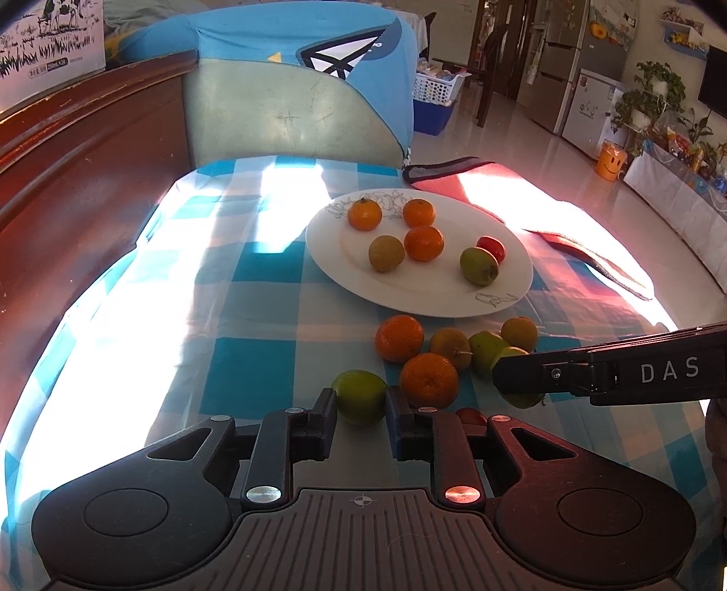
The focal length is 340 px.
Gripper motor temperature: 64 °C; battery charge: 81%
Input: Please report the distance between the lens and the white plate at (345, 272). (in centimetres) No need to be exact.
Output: approximately 25cm
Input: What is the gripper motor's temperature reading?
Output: The gripper motor's temperature reads 64 °C.
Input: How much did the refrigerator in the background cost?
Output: I can't tell what the refrigerator cost from a photo.
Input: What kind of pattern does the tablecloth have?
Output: The tablecloth has a checked pattern.
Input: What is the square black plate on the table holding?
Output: The plate is round and white; it holds fruit.
